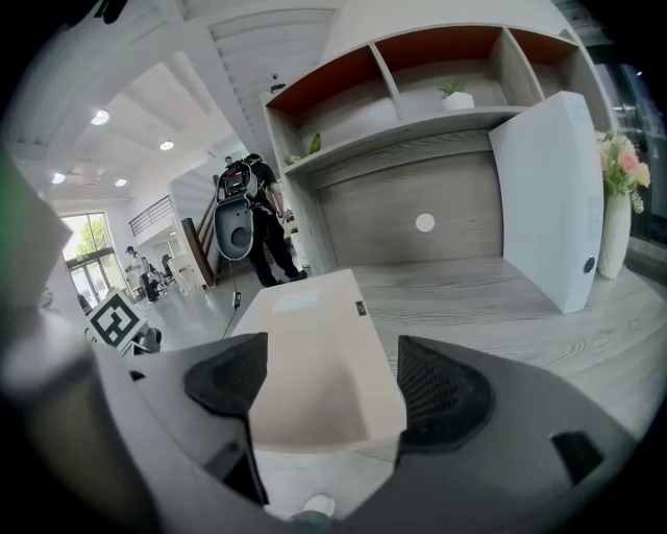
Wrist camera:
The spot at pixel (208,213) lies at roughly 2990 mm from the camera.
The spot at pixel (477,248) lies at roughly 344 mm from the camera.
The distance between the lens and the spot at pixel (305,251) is 438 mm.
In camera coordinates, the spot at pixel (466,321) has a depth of 198 mm.
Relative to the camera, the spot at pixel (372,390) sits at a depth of 103 mm.
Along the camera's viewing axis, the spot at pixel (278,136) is 349 mm out.
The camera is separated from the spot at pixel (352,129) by 367 mm.
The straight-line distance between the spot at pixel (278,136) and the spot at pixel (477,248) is 630 mm.
